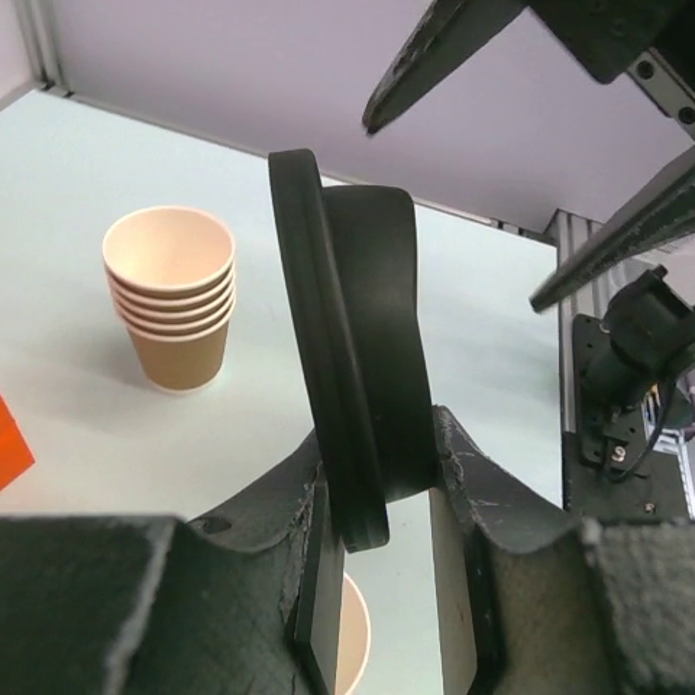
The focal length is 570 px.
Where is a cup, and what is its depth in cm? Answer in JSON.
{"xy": [170, 252], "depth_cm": 43.3}
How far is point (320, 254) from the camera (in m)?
0.091
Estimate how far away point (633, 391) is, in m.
0.543
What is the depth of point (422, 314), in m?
0.607
